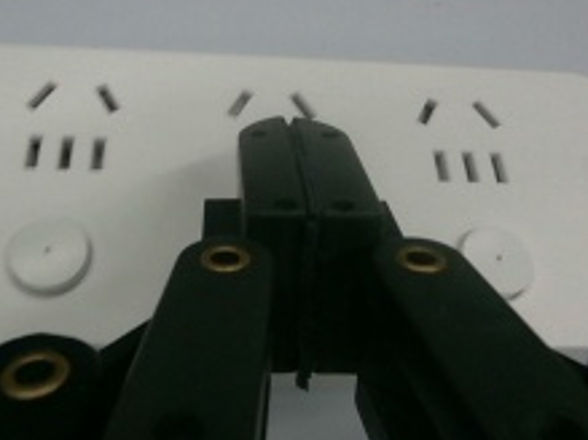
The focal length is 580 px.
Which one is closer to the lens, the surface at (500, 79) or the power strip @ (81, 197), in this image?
The power strip @ (81, 197)
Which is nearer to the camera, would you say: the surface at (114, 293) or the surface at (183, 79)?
The surface at (114, 293)
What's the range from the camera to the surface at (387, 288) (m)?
Approximately 0.074 meters
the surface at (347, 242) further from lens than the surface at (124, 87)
Nope
